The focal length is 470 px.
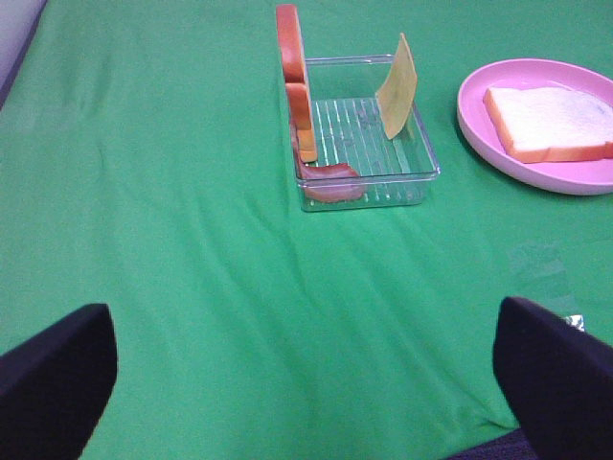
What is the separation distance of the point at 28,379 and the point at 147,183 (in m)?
0.415

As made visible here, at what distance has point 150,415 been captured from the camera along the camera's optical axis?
1.115 feet

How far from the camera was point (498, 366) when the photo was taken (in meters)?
0.120

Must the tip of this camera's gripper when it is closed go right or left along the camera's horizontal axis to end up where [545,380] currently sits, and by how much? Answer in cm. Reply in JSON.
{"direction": "right", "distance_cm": 5.0}

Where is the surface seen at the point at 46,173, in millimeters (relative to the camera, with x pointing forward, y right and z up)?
(486, -263, 36)

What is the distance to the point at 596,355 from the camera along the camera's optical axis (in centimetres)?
8.9

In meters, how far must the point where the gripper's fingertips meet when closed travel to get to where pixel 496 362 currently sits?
0.050

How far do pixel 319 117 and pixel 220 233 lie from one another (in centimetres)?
19.4

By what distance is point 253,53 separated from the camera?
2.075 ft

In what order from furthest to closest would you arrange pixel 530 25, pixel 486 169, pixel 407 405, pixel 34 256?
pixel 530 25 → pixel 486 169 → pixel 34 256 → pixel 407 405

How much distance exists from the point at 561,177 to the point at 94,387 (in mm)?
454

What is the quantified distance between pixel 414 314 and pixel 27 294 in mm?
323

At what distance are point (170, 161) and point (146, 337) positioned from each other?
19.7cm

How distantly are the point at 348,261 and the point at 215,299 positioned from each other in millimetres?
120

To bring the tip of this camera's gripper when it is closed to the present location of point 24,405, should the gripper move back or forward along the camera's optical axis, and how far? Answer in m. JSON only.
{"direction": "back", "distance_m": 0.037}

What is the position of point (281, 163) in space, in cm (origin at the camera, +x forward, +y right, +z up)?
(50.1, -2.5, 4.8)

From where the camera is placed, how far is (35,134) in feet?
1.718

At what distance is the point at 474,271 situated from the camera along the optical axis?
0.420 meters

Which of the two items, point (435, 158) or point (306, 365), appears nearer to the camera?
point (306, 365)

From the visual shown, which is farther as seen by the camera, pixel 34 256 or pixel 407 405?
pixel 34 256

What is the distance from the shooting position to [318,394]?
35.0 centimetres

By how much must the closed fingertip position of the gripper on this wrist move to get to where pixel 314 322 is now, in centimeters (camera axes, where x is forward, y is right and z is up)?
(26.5, 0.8, -6.1)

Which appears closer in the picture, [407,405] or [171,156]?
[407,405]

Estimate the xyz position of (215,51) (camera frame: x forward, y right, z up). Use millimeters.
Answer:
(634, -120, 211)

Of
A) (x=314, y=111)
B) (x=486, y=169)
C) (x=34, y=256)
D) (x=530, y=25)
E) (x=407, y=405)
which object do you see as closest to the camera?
(x=407, y=405)

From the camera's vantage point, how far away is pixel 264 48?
2.098 ft

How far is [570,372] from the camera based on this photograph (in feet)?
0.302
